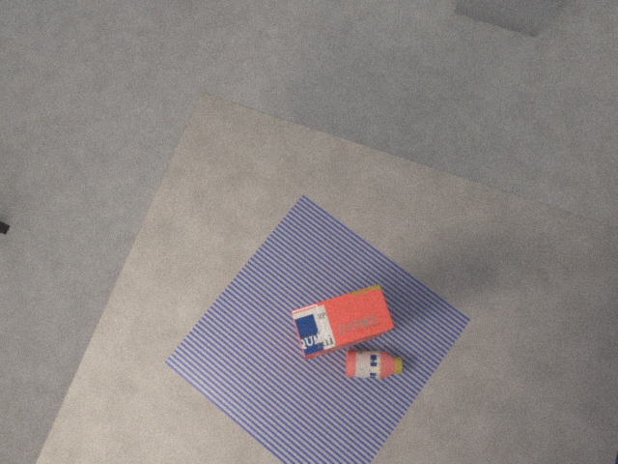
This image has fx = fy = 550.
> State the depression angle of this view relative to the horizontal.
around 75°
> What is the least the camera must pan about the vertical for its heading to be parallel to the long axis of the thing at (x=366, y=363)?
around 89°
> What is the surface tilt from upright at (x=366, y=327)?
around 90°
